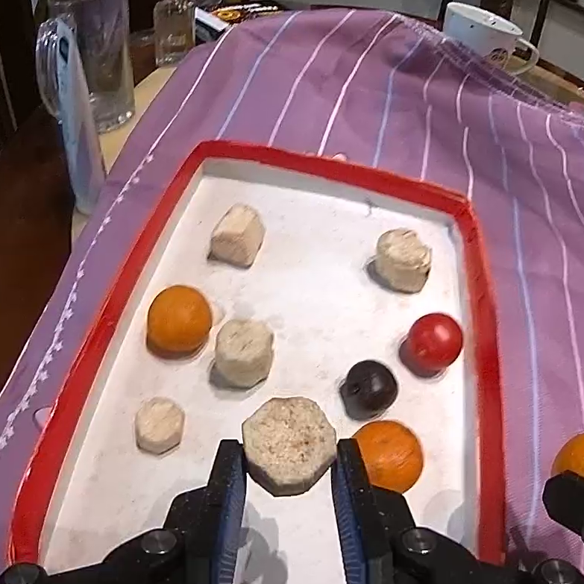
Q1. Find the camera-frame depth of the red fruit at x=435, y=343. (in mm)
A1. 233 mm

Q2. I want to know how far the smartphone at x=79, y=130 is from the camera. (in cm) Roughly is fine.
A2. 27 cm

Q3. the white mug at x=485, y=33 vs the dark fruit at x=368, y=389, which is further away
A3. the white mug

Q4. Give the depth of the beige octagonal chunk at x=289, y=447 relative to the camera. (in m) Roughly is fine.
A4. 0.11 m

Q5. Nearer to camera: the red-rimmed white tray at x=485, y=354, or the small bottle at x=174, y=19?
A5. the red-rimmed white tray

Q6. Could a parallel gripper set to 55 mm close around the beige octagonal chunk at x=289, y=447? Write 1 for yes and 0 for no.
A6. 1

